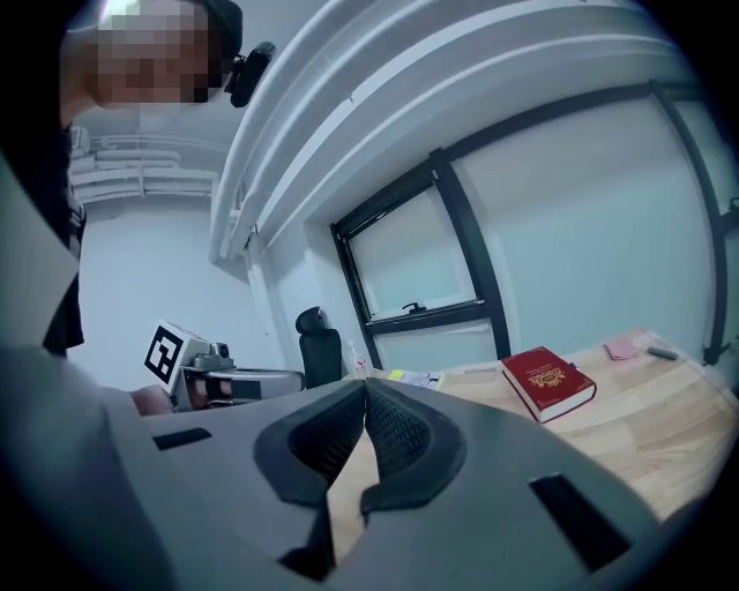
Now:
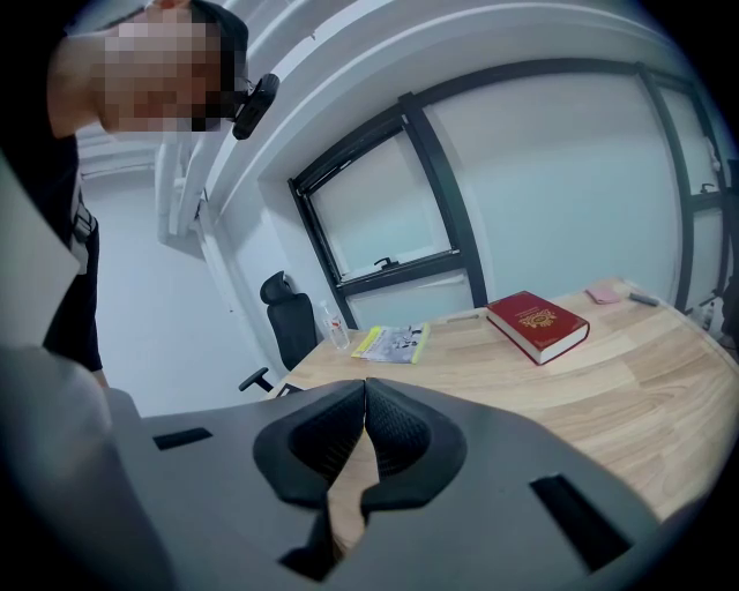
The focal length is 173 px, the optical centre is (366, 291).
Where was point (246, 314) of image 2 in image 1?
[279, 339]
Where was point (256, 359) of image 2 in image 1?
hidden
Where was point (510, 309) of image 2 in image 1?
[524, 366]
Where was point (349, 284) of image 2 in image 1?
[377, 324]
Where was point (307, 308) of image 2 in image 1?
[336, 344]
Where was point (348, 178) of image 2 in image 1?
[383, 227]
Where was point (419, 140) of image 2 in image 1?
[448, 194]
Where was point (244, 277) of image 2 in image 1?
[282, 306]
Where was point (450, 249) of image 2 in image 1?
[476, 299]
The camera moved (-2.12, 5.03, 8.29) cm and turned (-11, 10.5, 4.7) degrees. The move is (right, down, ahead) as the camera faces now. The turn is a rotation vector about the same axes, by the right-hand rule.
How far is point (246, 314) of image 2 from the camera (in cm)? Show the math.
In image 1: (279, 339)
Lens distortion: too large to triangulate
Estimated depth ≈ 129.5 cm
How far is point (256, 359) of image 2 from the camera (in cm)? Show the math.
In image 1: hidden, so can't triangulate
Estimated depth ≈ 132.3 cm
